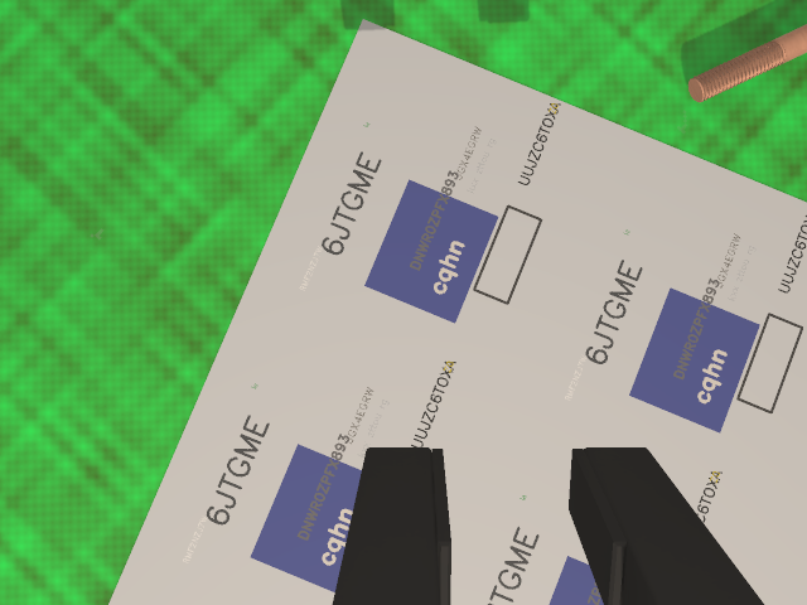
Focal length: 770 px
Input: Robot, how far forward along the gripper's pointing direction is the bolt from your fingertips? Roughly is fine.
Output: 8 cm
Input: Robot, how far forward along the gripper's pointing direction is the spot at pixel x=474, y=380 from your fingertips? Roughly is fine.
Output: 6 cm
Input: Robot, how far forward along the gripper's pointing direction is the spot at pixel x=580, y=219 from your fingertips? Roughly is fine.
Output: 8 cm
Input: Robot, how far forward along the gripper's pointing direction is the spot at pixel x=328, y=197 from your fingertips? Roughly is fine.
Output: 8 cm
Input: To center the gripper on the bolt, go left or right?
Output: right
Input: I want to point straight at the bolt. In my camera view, up or down?
Output: up
Input: What is the lateral distance, with direction, from the gripper tips to the spot at pixel x=328, y=197? Roughly is fine.
Output: left 3 cm
